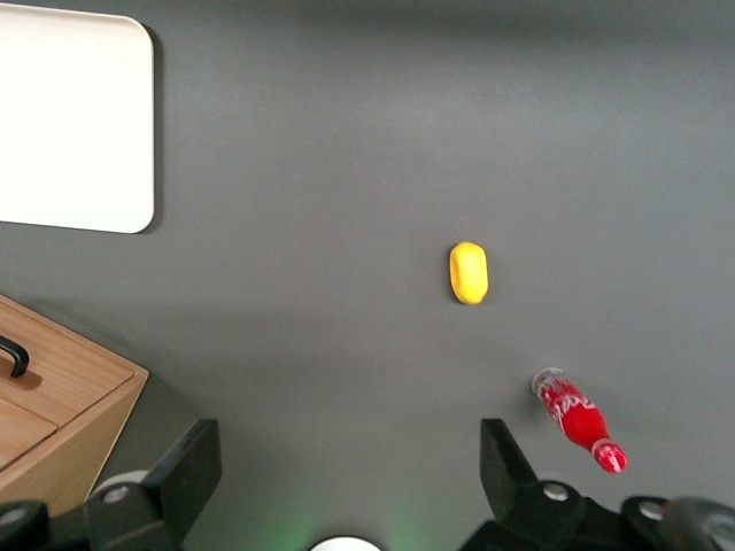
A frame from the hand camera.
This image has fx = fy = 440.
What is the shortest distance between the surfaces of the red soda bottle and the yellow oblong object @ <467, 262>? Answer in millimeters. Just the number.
149

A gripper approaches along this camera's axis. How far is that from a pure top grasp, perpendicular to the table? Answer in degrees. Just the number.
12

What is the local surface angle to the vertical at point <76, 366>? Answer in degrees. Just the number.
1

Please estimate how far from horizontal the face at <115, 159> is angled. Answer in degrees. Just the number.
1

